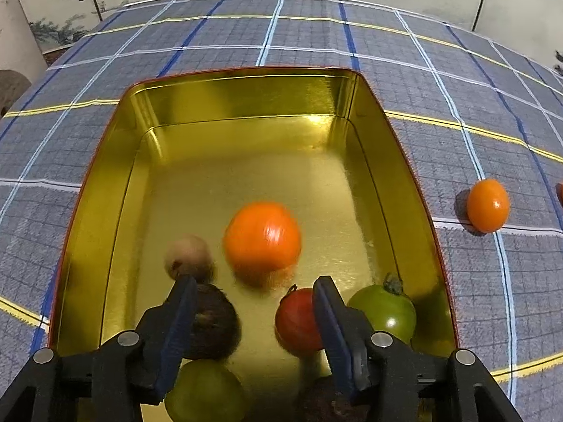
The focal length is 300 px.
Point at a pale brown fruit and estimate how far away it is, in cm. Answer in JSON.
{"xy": [188, 257], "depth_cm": 15.0}
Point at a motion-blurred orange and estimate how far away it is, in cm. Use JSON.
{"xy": [263, 243], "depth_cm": 13.4}
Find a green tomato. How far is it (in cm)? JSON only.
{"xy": [385, 310], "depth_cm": 11.8}
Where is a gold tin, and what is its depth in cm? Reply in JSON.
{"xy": [247, 91], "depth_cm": 21.1}
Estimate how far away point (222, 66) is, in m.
0.29
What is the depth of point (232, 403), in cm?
10.4
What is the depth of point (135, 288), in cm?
16.3
